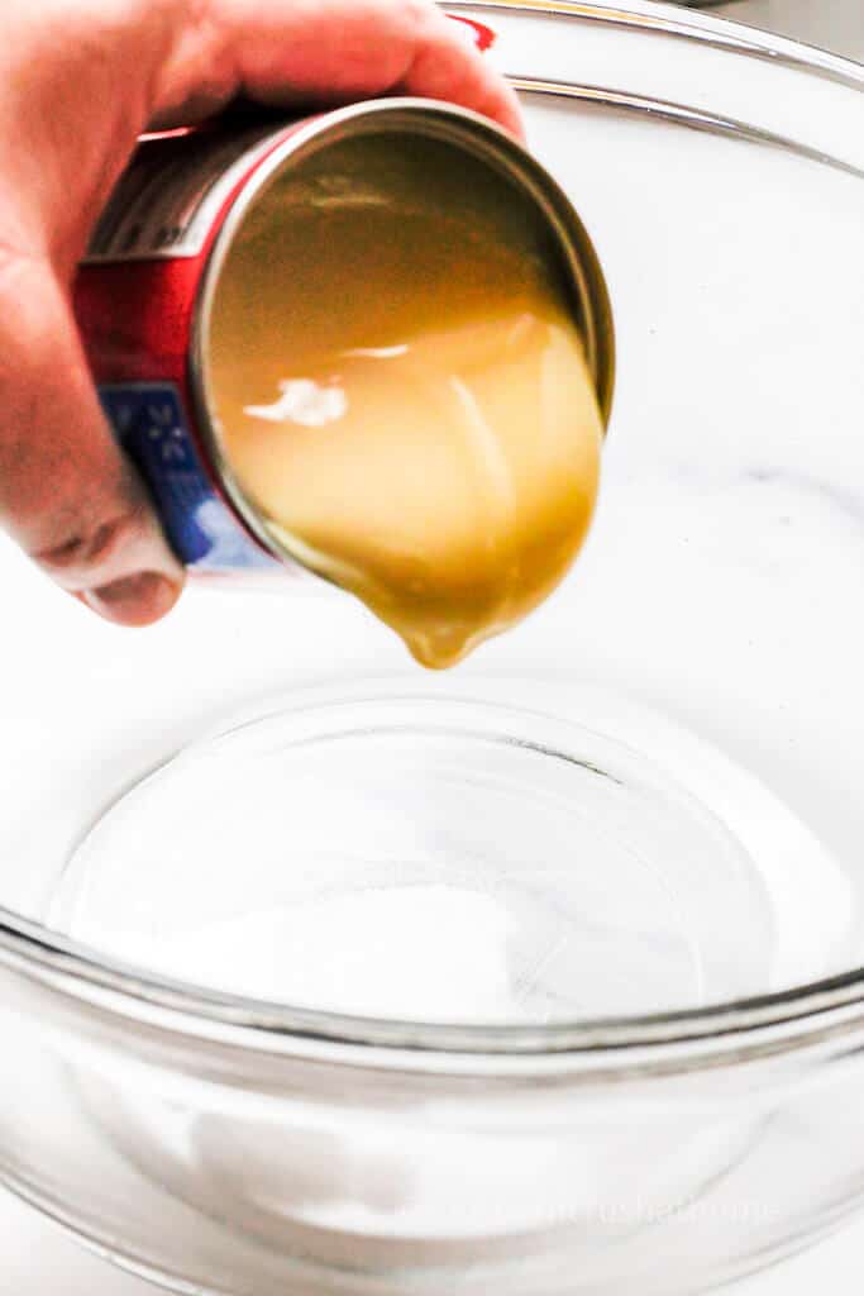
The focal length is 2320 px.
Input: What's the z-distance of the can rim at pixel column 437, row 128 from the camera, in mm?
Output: Depth: 375 mm.
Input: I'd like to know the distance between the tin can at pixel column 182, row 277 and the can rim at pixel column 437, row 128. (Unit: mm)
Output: roughly 60 mm
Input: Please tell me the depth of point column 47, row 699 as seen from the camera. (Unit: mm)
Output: Estimated at 494 mm.
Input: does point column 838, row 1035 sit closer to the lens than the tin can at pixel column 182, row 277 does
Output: Yes
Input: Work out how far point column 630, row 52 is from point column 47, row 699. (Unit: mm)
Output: They're about 187 mm apart.
